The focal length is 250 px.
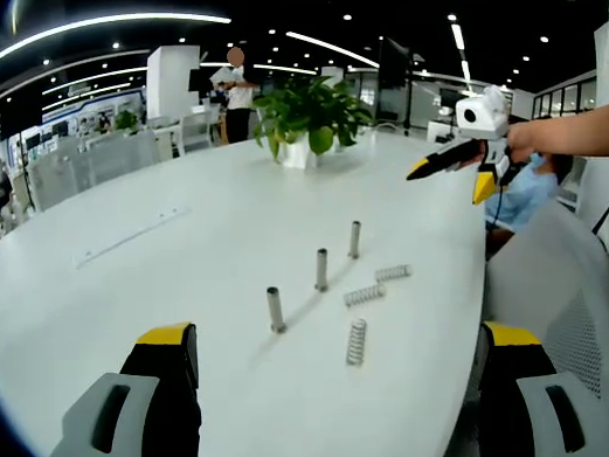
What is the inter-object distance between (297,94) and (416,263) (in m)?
0.582

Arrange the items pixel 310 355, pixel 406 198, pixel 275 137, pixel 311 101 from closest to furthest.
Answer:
pixel 310 355 < pixel 406 198 < pixel 311 101 < pixel 275 137

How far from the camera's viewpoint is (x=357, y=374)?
0.201 meters

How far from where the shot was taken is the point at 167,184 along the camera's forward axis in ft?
2.241

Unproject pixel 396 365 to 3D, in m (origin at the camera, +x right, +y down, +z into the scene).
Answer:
(0.087, 0.137, 0.206)

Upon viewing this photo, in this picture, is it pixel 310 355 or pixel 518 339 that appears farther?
pixel 310 355

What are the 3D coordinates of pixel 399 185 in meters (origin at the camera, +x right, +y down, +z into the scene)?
(0.270, -0.125, 0.666)

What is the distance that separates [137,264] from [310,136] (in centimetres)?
54.5

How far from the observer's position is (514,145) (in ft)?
0.832

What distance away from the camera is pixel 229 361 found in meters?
0.214

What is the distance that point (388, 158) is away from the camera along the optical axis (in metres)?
0.970

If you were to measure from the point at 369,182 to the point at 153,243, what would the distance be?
1.837ft

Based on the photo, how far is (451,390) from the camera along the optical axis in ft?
0.549

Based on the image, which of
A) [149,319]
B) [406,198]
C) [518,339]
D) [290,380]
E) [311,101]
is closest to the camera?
[518,339]

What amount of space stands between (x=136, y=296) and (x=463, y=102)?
1.798 feet

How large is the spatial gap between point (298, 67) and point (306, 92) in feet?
19.728

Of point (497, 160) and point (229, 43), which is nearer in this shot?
point (497, 160)

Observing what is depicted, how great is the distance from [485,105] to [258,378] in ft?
1.434

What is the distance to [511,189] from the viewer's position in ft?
2.758

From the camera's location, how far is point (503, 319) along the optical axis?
8.80 inches

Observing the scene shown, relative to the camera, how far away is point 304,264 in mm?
355

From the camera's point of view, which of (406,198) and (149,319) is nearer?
(149,319)

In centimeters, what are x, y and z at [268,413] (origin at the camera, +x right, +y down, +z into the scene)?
(-3.6, 15.9, 16.8)
